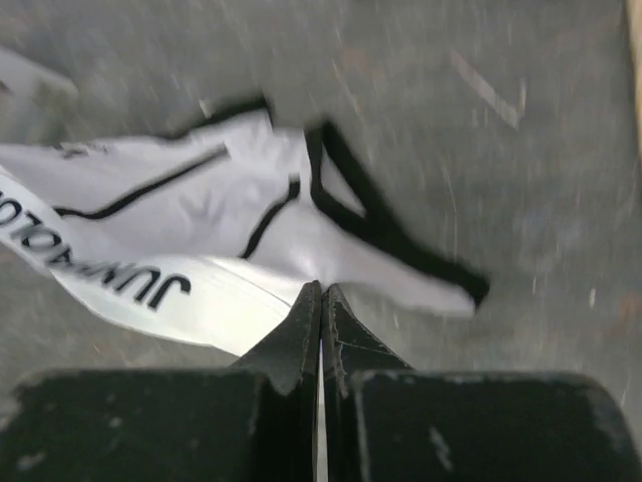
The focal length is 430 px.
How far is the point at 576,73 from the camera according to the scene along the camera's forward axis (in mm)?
275

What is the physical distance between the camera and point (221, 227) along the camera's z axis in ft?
1.04

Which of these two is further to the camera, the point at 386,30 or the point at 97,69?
the point at 97,69

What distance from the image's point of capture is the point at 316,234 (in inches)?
12.15

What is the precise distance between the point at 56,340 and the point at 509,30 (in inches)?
18.82

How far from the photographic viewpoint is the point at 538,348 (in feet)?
0.88

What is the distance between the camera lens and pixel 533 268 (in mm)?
274

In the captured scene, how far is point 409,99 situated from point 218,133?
15.9 centimetres

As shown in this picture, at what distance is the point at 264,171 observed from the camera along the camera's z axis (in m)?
0.34

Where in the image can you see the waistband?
[234, 302]

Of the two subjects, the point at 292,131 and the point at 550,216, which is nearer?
the point at 550,216

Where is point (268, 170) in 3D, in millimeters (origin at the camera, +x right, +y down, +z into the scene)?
(-41, -55, 340)

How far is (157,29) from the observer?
1.355 feet

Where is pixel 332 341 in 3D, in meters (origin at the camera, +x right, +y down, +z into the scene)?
(0.002, 0.022, 0.093)

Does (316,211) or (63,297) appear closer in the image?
(316,211)

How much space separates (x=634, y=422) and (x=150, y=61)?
47.1cm

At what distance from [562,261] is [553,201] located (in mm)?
39

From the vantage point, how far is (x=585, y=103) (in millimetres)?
271
